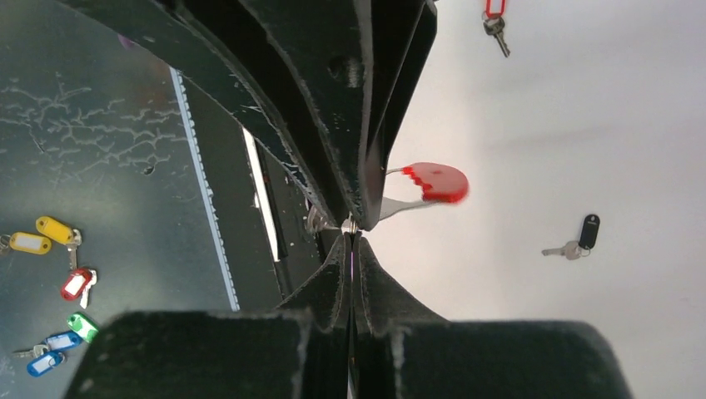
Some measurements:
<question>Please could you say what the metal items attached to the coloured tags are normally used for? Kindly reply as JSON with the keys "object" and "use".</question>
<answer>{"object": "keys", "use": "opening and closing locks"}</answer>
<question>need distance the spot at pixel x=583, y=242 to the spot at pixel x=96, y=44
Give it in inches.</question>
<answer>approx. 26 inches</answer>
<question>Report the depth value at the spot at pixel x=95, y=242. Give it in inches.</question>
<answer>approx. 18 inches</answer>
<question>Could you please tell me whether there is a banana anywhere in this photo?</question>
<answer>No, there isn't.</answer>
<question>Depth estimate for the point at pixel x=599, y=125, please. Give it in inches.</question>
<answer>approx. 18 inches</answer>
<question>Given the spot at pixel x=299, y=159 and the spot at pixel x=276, y=40, return the one closer to the camera.</question>
<answer>the spot at pixel x=276, y=40</answer>
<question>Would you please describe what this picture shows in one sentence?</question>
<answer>A black gripper is seen close up above a surface that is dark on one side and white on the other, with several keys on coloured tags lying around it.</answer>
